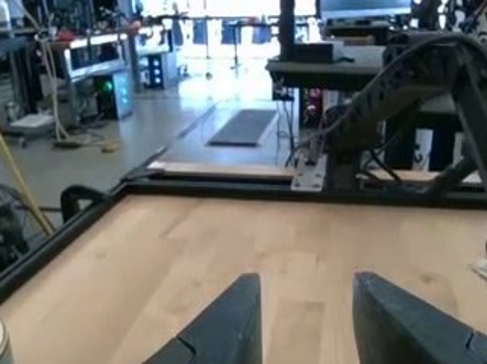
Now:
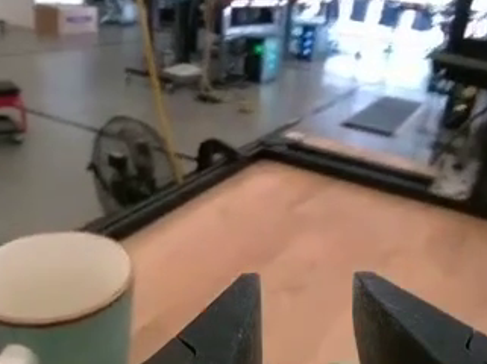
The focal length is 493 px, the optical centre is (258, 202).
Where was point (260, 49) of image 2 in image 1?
[110, 86]
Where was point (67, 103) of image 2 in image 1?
out of view
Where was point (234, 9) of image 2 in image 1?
[74, 51]
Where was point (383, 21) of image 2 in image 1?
[224, 41]
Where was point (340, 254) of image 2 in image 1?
[219, 266]
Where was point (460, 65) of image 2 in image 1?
[294, 72]
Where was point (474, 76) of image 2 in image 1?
[309, 79]
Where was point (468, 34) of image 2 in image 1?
[298, 41]
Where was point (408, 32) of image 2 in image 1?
[250, 47]
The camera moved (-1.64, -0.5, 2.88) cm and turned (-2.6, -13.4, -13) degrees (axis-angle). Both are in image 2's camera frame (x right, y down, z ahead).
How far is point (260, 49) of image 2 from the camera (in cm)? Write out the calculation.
In image 1: (110, 86)
Lens distortion: small
Corrected for the turn = (110, 86) rotated by (2.6, 13.4, 13) degrees = (259, 50)
Shift in x = 259 − 260 = -1 px, too small to triangulate
Depth ≈ 509.0 cm
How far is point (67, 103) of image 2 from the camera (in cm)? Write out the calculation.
In image 1: out of view, so can't triangulate
Depth ≈ 396.7 cm
